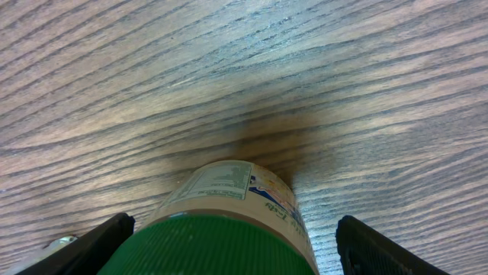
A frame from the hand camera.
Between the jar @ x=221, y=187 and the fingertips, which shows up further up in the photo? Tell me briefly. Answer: In the photo, the jar @ x=221, y=187 appears further up.
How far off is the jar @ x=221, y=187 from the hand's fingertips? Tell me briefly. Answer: The Euclidean distance from the gripper fingertips to the jar @ x=221, y=187 is 2.0cm.
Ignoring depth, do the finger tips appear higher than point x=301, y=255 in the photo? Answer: Yes.
